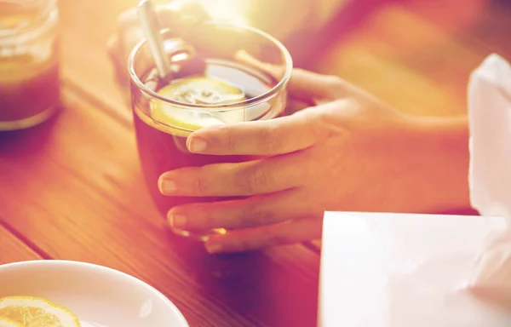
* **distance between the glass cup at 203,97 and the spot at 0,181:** 0.129 metres
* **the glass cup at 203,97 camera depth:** 0.542 metres
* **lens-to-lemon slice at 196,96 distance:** 0.541 metres
